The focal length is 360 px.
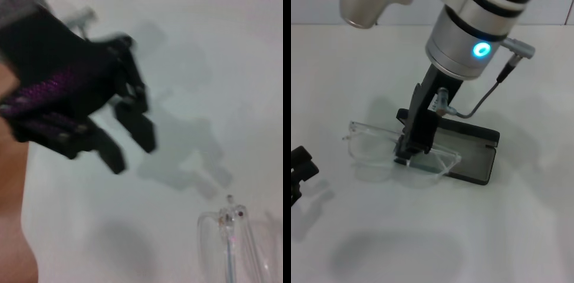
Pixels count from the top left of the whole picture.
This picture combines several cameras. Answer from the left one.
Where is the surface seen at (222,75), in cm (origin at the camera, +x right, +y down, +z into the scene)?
(9.4, -7.7, 41.9)

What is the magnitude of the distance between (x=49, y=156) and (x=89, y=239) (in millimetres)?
106

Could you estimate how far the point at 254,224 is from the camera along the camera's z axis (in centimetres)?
33.8

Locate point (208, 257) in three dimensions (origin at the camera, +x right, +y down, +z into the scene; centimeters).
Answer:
(6.1, 10.6, 32.9)

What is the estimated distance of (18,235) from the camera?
4.221 ft

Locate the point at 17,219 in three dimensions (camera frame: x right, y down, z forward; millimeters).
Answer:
(-456, 287, 1314)

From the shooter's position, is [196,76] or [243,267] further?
[196,76]

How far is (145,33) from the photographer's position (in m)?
0.465

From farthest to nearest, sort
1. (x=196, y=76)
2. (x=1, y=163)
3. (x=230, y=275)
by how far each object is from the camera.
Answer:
(x=1, y=163) > (x=196, y=76) > (x=230, y=275)

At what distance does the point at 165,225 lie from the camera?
34.6 cm

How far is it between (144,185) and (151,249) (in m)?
0.064

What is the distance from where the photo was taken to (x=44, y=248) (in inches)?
13.80

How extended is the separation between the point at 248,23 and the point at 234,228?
260mm

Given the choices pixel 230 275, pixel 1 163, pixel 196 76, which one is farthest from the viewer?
pixel 1 163

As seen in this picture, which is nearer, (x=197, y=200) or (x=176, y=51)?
(x=197, y=200)

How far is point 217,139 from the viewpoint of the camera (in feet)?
1.254

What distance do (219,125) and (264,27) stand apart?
15.2cm

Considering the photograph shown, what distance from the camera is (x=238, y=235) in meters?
0.335

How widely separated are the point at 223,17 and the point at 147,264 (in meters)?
0.318

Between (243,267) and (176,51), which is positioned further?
(176,51)

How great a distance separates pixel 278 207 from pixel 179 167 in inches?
4.01

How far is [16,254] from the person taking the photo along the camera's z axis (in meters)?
1.259

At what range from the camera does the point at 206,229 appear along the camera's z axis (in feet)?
1.117
